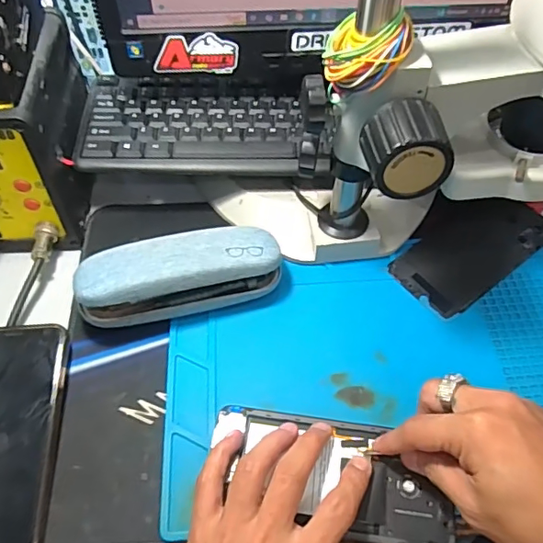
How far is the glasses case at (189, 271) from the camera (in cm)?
41.0
